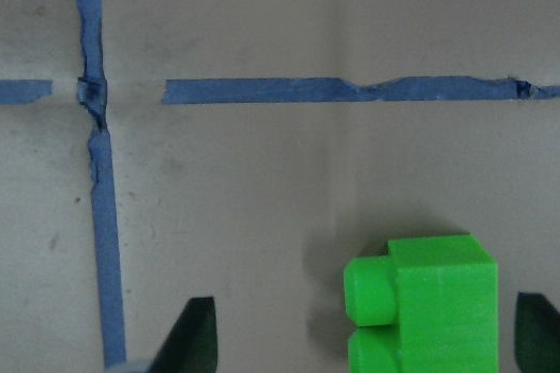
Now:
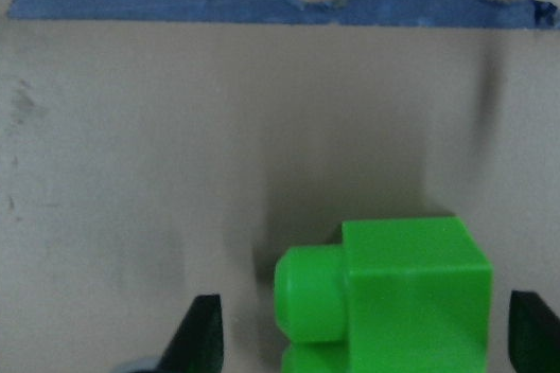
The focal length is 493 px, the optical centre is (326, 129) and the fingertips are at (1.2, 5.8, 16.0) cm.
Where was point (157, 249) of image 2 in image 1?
[255, 264]
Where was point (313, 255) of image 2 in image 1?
[370, 263]
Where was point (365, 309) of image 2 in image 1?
[410, 299]
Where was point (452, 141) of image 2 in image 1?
[464, 179]
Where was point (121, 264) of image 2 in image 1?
[228, 276]
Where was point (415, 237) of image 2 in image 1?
[442, 249]
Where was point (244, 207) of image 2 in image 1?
[317, 231]
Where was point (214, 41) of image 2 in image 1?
[298, 115]
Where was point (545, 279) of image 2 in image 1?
[541, 280]
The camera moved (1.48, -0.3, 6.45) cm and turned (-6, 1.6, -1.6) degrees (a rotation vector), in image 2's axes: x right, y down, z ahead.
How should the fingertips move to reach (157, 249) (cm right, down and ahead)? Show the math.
Match in image 1: (255, 264)
Lens distortion: small
With the camera's turn undone = (255, 264) rotated by (6, -1.6, 1.6) degrees = (240, 208)
Parallax in x = 240 - 157 = 83 px
Pixels from centre = 240 - 326 = -86 px
Depth = (focal length * move right - pixels from centre * move ahead) / parallax = (493 * 1.48 - (-86) * 6.45) / 83 = (729.64 - (-554.7)) / 83 = 1284.34 / 83 = 15.5 cm
Right of the camera = (x - centre x) * depth / focal length = (157 - 326) * 15.5 / 493 = -5.3 cm
Down from the camera = (y - centre y) * depth / focal length = (249 - 129) * 15.5 / 493 = 3.8 cm
From the fingertips = (right, down, depth) - fingertips = (-5.3, 3.8, 15.5) - (1.2, 5.8, 16.0) = (-6.5, -2.0, -0.5) cm
Between the fingers? no
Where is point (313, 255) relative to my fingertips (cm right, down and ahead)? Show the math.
Match in image 1: (370, 263)
Lens distortion: small
With the camera's turn undone = (370, 263) rotated by (6, -1.6, 1.6) degrees = (352, 210)
Parallax in y = 210 - 255 = -45 px
Pixels from centre = 210 - 129 = 81 px
Depth = (focal length * move down - pixels from centre * move ahead) / parallax = (493 * (-0.3) - 81 * 6.45) / (-45) = (-147.9 - 522.45) / (-45) = -670.35 / (-45) = 14.9 cm
Right of the camera = (x - centre x) * depth / focal length = (313 - 326) * 14.9 / 493 = -0.4 cm
Down from the camera = (y - centre y) * depth / focal length = (255 - 129) * 14.9 / 493 = 3.8 cm
From the fingertips = (right, down, depth) - fingertips = (-0.4, 3.8, 14.9) - (1.2, 5.8, 16.0) = (-1.6, -2.0, -1.1) cm
Between the fingers? no
